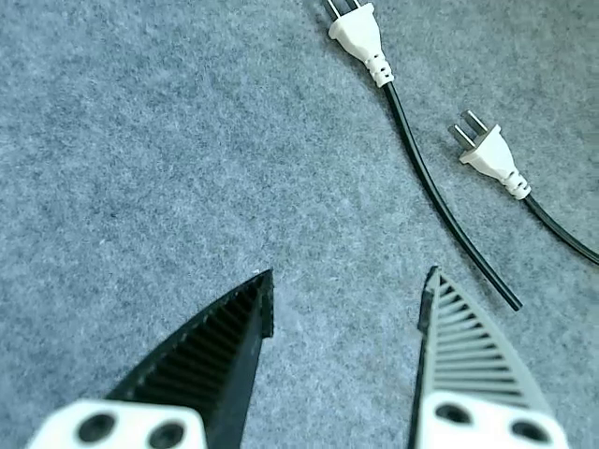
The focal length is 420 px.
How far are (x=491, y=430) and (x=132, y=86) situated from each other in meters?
0.188

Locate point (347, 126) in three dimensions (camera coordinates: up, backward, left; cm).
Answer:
(4.9, -20.9, -2.4)

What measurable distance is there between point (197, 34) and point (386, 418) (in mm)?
198

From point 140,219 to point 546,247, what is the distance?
200 millimetres

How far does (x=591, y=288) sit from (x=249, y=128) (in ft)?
0.638

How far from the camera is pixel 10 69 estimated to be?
0.598 feet

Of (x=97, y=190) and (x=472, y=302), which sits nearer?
(x=472, y=302)

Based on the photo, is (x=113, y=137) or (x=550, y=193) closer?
(x=113, y=137)

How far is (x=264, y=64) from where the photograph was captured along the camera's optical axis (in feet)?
0.673

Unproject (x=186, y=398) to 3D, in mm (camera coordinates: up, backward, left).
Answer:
(-34, -83, 22)

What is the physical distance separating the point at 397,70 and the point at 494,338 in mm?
162

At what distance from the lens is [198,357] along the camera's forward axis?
94mm

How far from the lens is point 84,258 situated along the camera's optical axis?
0.585 feet

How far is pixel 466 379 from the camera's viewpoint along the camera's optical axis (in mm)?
85

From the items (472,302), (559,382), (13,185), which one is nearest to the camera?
(472,302)

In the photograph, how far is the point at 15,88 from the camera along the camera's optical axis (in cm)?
18.2

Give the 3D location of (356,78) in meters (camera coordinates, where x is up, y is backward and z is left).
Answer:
(0.074, -0.214, -0.028)

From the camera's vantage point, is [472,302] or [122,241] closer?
[472,302]

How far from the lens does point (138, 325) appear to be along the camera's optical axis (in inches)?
7.01

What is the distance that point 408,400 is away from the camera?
194 millimetres

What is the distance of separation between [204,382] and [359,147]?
0.486ft

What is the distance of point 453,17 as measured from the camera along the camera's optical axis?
9.11 inches

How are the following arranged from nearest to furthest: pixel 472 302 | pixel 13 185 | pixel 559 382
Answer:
1. pixel 472 302
2. pixel 13 185
3. pixel 559 382
